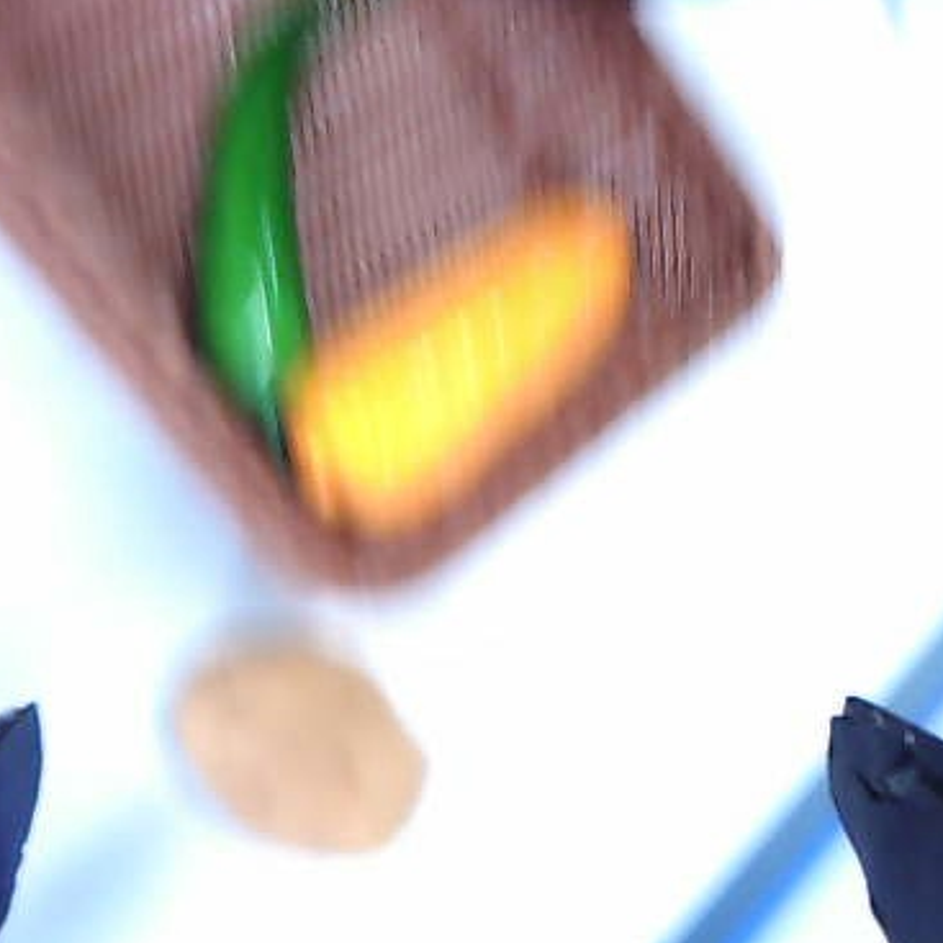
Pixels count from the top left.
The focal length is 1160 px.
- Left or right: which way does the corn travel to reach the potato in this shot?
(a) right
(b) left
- b
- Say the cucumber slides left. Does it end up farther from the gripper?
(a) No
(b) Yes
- b
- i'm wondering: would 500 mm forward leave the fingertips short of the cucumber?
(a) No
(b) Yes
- a
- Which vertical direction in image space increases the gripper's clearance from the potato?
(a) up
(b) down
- a
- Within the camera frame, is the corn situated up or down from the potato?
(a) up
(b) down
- a
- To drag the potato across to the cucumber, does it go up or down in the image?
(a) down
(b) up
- b
